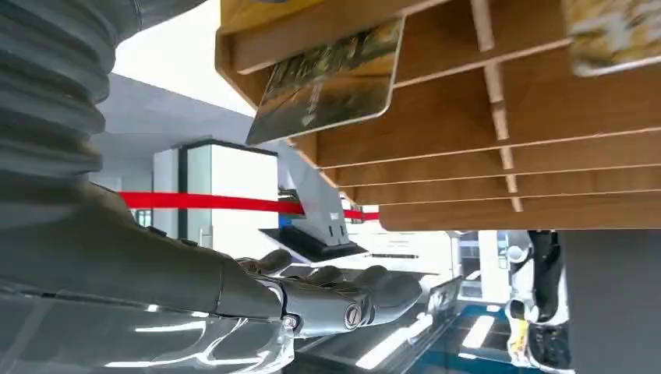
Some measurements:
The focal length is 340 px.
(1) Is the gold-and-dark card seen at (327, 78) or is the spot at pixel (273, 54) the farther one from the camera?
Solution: I'd go with the spot at pixel (273, 54).
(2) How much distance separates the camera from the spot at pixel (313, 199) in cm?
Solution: The camera is 141.7 cm from the spot at pixel (313, 199).
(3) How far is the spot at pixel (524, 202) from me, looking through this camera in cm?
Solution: Around 20.8 cm.
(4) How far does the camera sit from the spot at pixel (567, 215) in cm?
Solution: Depth: 19.8 cm.
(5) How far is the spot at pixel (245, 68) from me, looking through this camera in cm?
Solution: I'd estimate 14.4 cm.
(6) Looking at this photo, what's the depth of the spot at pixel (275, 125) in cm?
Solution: 11.6 cm or so.
